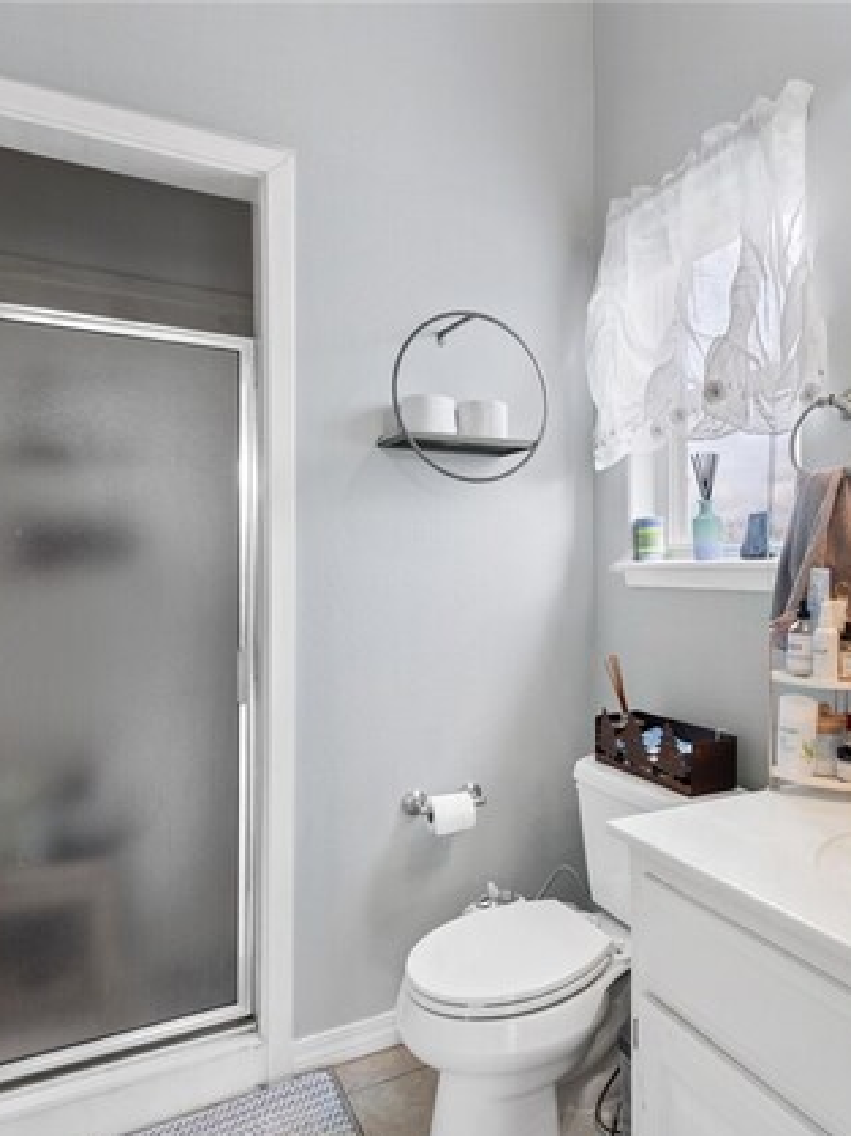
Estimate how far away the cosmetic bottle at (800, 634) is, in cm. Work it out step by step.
Edges: (802, 600), (802, 676)
Actual size ≈ 13.7 cm
Size in the image = 676 - 600 = 76 px
Focal length ≈ 770 px
Distance = focal length · actual size / size in the image = 770 · 13.7 / 76 = 138.8 cm
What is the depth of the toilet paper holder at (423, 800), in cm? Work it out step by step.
Edges: (401, 808), (486, 797)
Actual size ≈ 21.7 cm
Size in the image = √((486 - 401)² + (808 - 797)²) = 86 px
Distance = focal length · actual size / size in the image = 770 · 21.7 / 86 = 194.3 cm
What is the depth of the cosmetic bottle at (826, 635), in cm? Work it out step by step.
Edges: (831, 598), (822, 680)
Actual size ≈ 14.4 cm
Size in the image = √((831 - 822)² + (680 - 598)²) = 82 px
Distance = focal length · actual size / size in the image = 770 · 14.4 / 82 = 135.2 cm
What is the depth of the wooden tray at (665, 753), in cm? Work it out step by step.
Edges: (593, 734), (737, 772)
Actual size ≈ 33.2 cm
Size in the image = √((737 - 593)² + (772 - 734)²) = 149 px
Distance = focal length · actual size / size in the image = 770 · 33.2 / 149 = 171.6 cm
